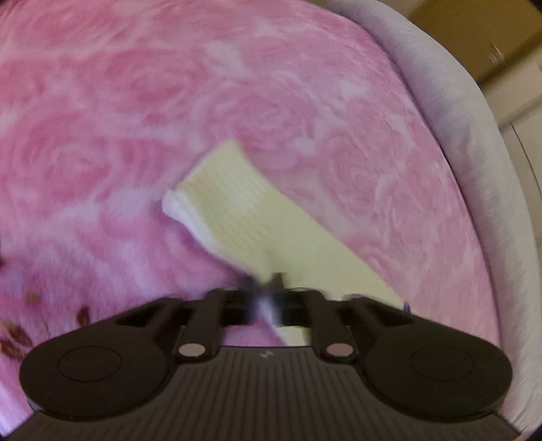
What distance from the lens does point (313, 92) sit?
29.3 centimetres

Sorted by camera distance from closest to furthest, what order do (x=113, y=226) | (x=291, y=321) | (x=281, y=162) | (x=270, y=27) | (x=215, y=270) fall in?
(x=291, y=321)
(x=113, y=226)
(x=215, y=270)
(x=281, y=162)
(x=270, y=27)

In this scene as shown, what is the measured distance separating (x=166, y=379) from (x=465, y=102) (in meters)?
0.707

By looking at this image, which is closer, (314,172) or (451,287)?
(314,172)

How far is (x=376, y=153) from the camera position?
321mm

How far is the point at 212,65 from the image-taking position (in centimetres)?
22.4

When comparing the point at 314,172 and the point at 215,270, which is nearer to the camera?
the point at 215,270

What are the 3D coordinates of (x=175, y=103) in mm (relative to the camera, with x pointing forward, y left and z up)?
(189, 77, 97)

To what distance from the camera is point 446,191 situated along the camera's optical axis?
1.371 feet

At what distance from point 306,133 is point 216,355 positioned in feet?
0.792

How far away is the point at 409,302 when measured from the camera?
0.261 metres

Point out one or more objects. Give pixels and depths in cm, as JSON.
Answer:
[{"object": "ribbed cream sleeve", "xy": [230, 203], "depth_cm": 17.9}]

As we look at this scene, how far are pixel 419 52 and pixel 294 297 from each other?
0.662 meters

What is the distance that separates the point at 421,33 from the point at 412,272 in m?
0.720

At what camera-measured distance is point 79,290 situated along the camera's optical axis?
115 millimetres

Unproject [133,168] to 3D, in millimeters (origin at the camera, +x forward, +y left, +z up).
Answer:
(156, 91, 35)

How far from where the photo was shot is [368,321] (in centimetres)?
7.7

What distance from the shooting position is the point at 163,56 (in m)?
0.196
